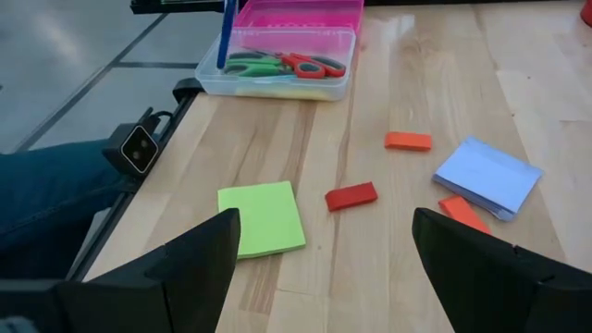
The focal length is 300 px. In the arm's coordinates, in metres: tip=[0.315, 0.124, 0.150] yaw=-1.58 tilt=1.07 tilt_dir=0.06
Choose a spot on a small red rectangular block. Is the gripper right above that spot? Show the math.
Small red rectangular block: at (348, 197)
Going straight down, the gripper lands at: (339, 327)
Gap right in the picture ≈ 0.020 m
Gap up in the picture ≈ 0.115 m
Picture right, in the arm's axes = (cos(yaw), sin(yaw)) = (cos(-1.58), sin(-1.58)) = (-0.009, -1.000)
Picture up, in the arm's axes = (-sin(yaw), cos(yaw)) = (1.000, -0.009)
Move = gap right × picture right + gap up × picture up = 0.020 × (-0.009, -1.000) + 0.115 × (1.000, -0.009) = (0.115, -0.021) m
New position = tip + move = (0.315, 0.124) + (0.115, -0.021) = (0.430, 0.103) m
Length of the move = √(0.115² + (-0.021)²) = 0.117 m
Lined up (within 0.02 m)? 0.117 ≥ 0.02, so no
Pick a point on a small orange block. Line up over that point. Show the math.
Small orange block: at (410, 141)
Going straight down, the gripper lands at: (339, 327)
Gap right in the picture ≈ 0.097 m
Gap up in the picture ≈ 0.183 m
Picture right, in the arm's axes = (cos(yaw), sin(yaw)) = (cos(-1.58), sin(-1.58)) = (-0.009, -1.000)
Picture up, in the arm's axes = (-sin(yaw), cos(yaw)) = (1.000, -0.009)
Move = gap right × picture right + gap up × picture up = 0.097 × (-0.009, -1.000) + 0.183 × (1.000, -0.009) = (0.182, -0.099) m
New position = tip + move = (0.315, 0.124) + (0.182, -0.099) = (0.497, 0.025) m
Length of the move = √(0.182² + (-0.099)²) = 0.207 m
Lined up already (within 0.02 m)? 0.207 ≥ 0.02, so no
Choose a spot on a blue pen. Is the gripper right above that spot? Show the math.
Blue pen: at (220, 63)
Going straight down, the gripper lands at: (339, 327)
Gap right in the picture ≈ -0.138 m
Gap up in the picture ≈ 0.343 m
Picture right, in the arm's axes = (cos(yaw), sin(yaw)) = (cos(-1.58), sin(-1.58)) = (-0.009, -1.000)
Picture up, in the arm's axes = (-sin(yaw), cos(yaw)) = (1.000, -0.009)
Move = gap right × picture right + gap up × picture up = -0.138 × (-0.009, -1.000) + 0.343 × (1.000, -0.009) = (0.344, 0.135) m
New position = tip + move = (0.315, 0.124) + (0.344, 0.135) = (0.659, 0.259) m
Length of the move = √(0.344² + 0.135²) = 0.370 m
Lined up (within 0.02 m)? 0.370 ≥ 0.02, so no
